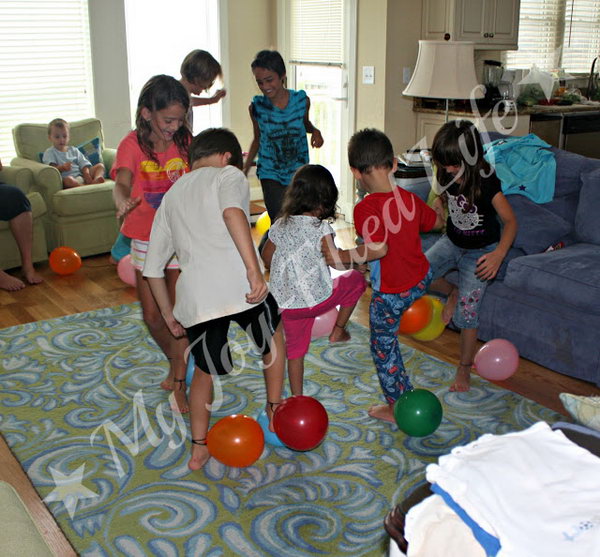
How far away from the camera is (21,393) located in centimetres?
332

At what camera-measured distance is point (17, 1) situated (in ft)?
18.7

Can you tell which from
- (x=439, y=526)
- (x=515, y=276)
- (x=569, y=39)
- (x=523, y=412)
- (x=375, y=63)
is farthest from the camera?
(x=569, y=39)

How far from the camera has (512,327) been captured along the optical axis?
3.66 m

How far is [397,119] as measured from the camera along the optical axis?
6.02 meters

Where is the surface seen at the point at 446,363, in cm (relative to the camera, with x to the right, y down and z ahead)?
(72, 42, 361)

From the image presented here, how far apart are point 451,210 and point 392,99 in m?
3.01

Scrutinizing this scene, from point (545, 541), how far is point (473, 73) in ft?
13.9

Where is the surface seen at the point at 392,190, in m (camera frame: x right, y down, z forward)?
(0.35, -0.33, 2.77)

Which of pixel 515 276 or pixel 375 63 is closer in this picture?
pixel 515 276

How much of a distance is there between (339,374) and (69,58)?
3982 mm

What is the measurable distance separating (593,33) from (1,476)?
7.24 metres

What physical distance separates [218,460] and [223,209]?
37.8 inches

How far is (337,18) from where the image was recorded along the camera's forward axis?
6.29m

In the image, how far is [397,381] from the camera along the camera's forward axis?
2.95 meters

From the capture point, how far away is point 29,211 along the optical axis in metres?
4.94

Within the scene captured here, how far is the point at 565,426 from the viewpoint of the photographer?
1737mm

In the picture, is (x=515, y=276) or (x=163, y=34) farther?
(x=163, y=34)

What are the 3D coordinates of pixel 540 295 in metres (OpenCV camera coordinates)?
(1.16, 0.08, 3.54)

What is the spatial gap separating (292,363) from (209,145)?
38.0 inches

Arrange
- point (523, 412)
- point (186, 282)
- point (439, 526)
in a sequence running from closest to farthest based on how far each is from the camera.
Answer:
point (439, 526) → point (186, 282) → point (523, 412)

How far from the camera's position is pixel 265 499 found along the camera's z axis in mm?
2531
